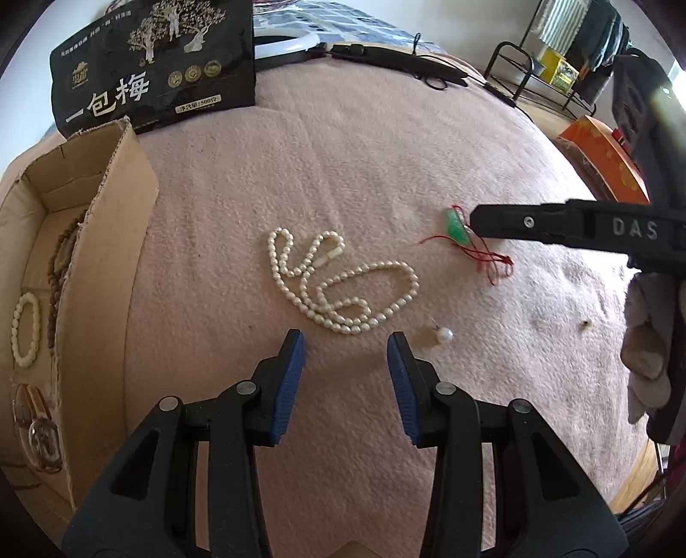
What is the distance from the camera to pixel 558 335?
14.6 centimetres

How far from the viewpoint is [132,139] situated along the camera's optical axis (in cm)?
10.0

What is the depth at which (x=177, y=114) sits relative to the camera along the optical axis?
188 mm

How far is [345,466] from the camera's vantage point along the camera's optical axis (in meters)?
0.101

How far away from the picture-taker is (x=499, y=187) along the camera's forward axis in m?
0.203

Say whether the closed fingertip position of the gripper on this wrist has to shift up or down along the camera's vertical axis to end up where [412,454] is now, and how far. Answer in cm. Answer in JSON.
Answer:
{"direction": "down", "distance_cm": 5.7}

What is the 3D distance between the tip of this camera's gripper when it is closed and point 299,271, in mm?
43

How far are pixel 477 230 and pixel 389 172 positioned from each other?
8.3cm

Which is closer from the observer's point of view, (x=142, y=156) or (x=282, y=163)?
(x=142, y=156)

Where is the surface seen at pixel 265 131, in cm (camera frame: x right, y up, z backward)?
(-6.5, 11.7, -19.4)

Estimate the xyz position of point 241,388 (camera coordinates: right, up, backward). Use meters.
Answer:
(-0.033, -0.038, -0.075)

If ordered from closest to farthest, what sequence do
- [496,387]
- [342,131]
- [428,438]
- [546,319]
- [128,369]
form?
1. [428,438]
2. [128,369]
3. [496,387]
4. [546,319]
5. [342,131]

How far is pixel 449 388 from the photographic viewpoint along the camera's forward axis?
0.073m

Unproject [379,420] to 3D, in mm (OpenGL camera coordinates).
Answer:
(18, -72, -113)

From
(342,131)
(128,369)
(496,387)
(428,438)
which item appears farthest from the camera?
(342,131)

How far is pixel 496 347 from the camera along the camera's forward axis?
5.38 inches

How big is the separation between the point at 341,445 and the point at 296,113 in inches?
9.99

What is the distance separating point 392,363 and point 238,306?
8.1cm

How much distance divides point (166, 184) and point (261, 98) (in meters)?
0.136

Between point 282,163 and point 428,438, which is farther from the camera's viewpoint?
point 282,163

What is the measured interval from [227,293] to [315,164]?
0.361 ft

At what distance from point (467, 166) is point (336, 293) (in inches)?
6.68

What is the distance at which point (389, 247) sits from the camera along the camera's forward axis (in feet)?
0.514

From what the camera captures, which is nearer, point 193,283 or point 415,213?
point 193,283

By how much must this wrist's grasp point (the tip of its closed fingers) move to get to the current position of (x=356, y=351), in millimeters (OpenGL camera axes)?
(7, -5, 3)

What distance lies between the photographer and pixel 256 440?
0.063 metres

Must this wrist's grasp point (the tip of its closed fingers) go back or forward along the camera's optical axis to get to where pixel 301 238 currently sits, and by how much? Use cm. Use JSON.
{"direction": "forward", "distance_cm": 2.1}
